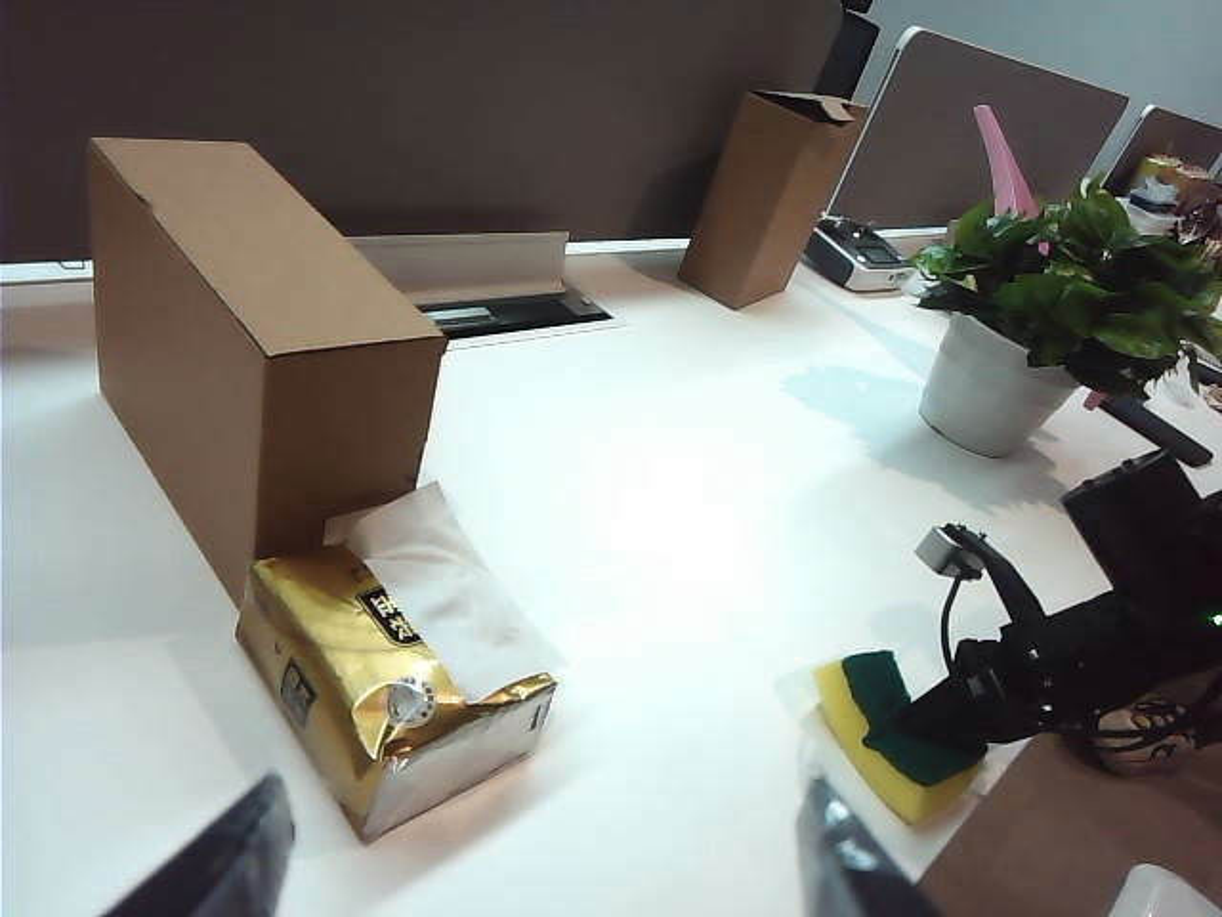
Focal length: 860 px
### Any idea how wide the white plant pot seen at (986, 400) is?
5.1 in

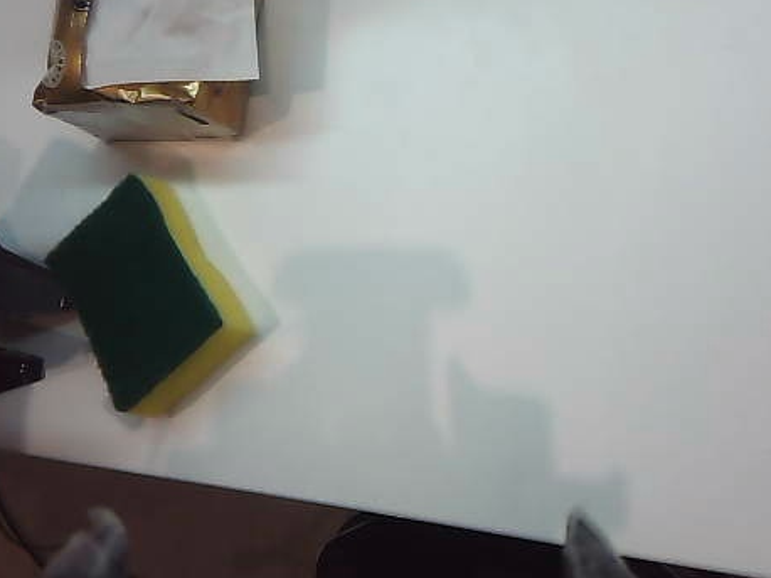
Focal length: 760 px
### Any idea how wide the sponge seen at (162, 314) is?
2.8 in

